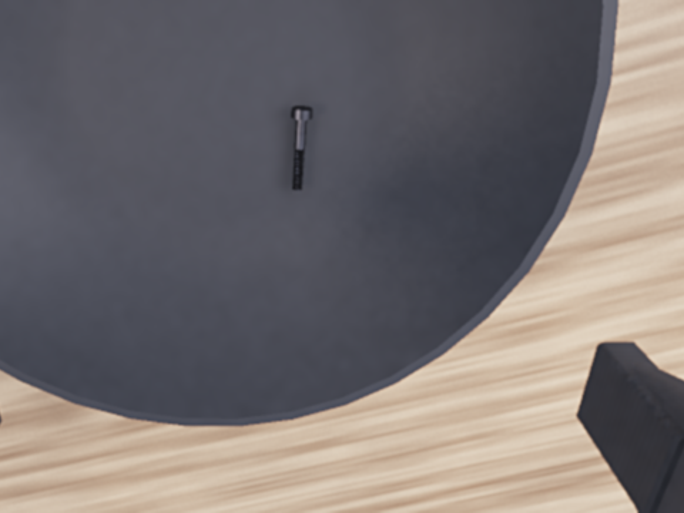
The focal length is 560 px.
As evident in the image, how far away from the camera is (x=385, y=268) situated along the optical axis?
0.157 meters

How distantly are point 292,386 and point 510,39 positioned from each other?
0.103 meters

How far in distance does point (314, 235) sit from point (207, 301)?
0.122ft

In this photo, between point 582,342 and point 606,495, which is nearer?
point 582,342

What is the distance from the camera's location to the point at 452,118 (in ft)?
0.471

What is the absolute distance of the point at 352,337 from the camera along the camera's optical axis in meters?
0.157

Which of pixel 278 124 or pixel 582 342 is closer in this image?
pixel 278 124

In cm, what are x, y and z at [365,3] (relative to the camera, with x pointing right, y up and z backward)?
(0.6, 6.2, -13.8)

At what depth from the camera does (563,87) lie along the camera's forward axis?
125 millimetres

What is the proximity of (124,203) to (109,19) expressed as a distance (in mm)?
48

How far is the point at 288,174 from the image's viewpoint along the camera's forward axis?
0.509 ft

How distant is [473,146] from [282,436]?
4.92 inches

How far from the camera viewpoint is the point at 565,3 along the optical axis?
11.8 cm

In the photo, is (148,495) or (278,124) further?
(148,495)

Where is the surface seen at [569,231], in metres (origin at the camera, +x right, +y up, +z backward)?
(0.069, 0.008, -0.176)

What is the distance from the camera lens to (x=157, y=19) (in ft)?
0.441

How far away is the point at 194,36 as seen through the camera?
137mm
